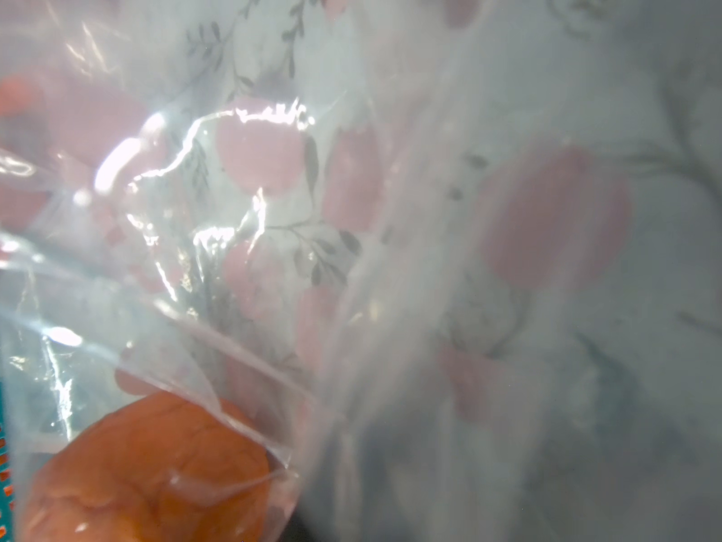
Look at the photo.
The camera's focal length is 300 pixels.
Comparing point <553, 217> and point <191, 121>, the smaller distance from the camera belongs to point <553, 217>.
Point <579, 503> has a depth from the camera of 7cm.
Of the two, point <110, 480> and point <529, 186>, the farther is point <110, 480>.
